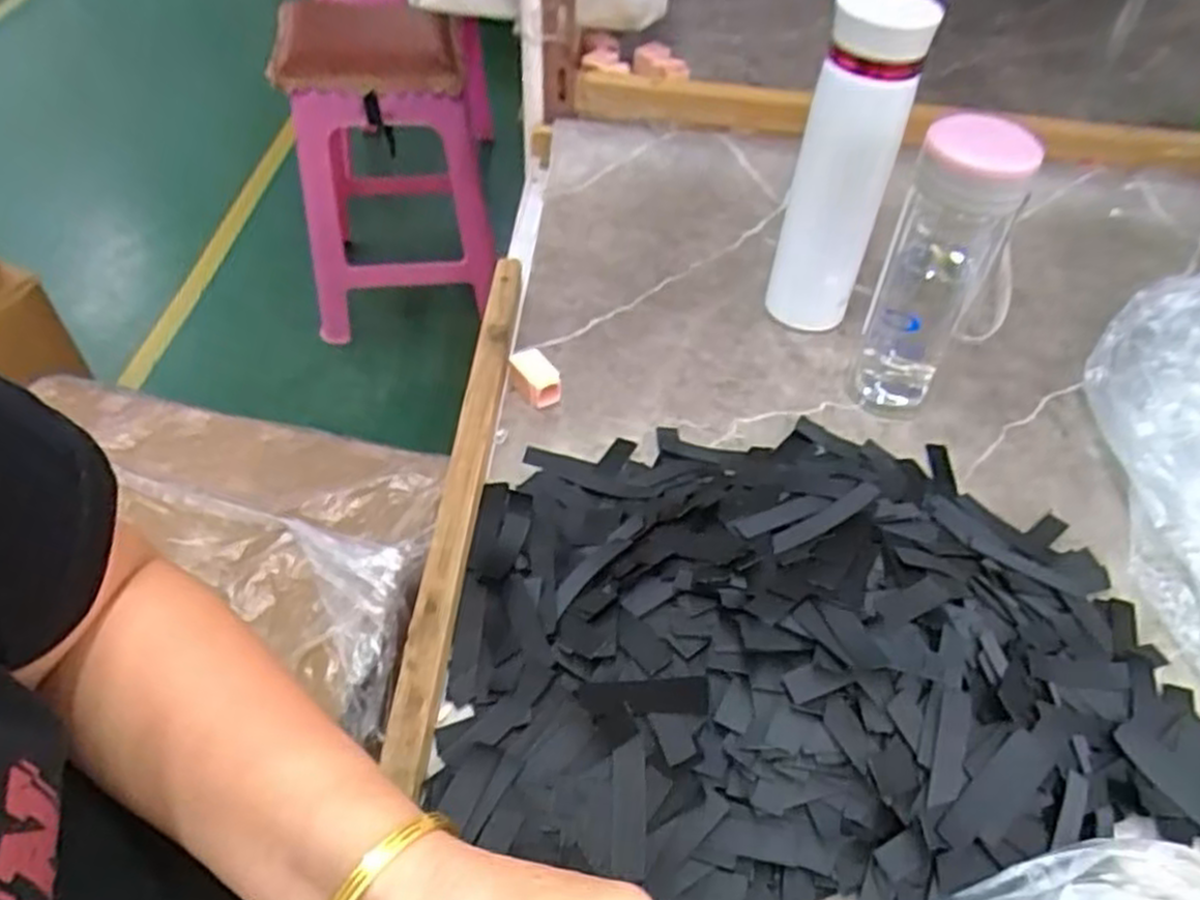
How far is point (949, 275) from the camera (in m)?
0.510
